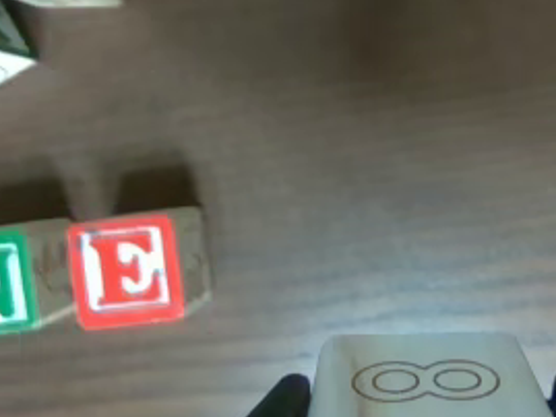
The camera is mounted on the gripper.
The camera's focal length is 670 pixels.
Depth reading at pixel x=517, y=197? [millimeters]
Answer: 208 millimetres
Compute the norm of the vector from pixel x=282, y=5 to pixel x=517, y=197. [millimeters]
Answer: 98 millimetres
What is the distance between pixel x=147, y=226 and pixel x=333, y=85, measured point to point? [millimeters]
Answer: 71 millimetres
Pixel x=284, y=60 closer than 130 millimetres to the lens?
Answer: no
What depth would a depth sensor at the camera report for pixel x=333, y=85? [millimeters]
Answer: 217 millimetres
